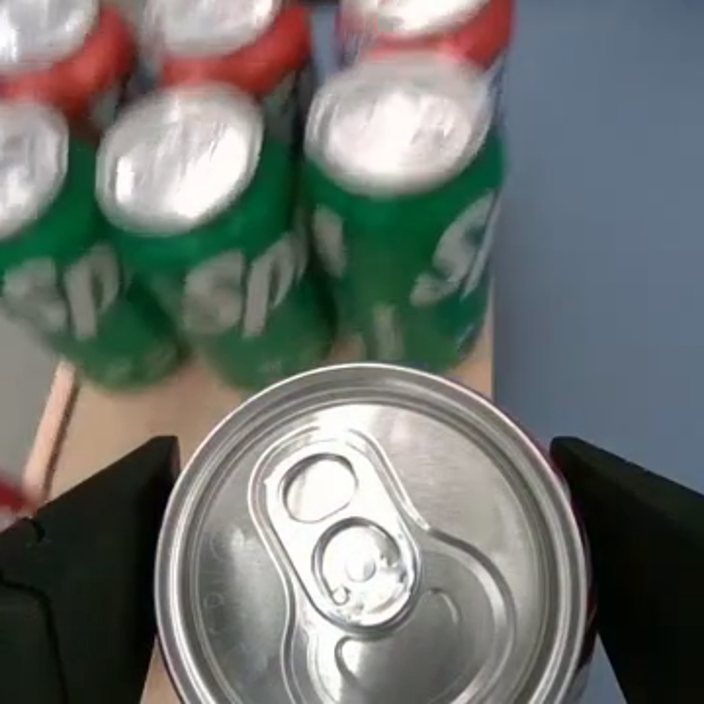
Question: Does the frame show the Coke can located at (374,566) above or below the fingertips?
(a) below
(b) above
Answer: a

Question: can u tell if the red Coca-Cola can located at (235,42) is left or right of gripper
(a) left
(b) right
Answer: a

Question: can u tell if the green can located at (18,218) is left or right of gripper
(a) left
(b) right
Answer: a

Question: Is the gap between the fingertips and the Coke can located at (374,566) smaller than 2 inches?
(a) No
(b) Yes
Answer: b

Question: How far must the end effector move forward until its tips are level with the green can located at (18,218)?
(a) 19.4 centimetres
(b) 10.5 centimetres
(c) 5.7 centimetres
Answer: b

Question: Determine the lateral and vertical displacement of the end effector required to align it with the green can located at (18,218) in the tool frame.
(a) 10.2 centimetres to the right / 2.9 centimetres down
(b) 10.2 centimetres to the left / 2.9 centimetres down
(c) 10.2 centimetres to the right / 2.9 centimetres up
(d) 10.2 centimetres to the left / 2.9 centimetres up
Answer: d

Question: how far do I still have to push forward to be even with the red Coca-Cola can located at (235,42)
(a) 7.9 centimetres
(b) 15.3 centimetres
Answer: b

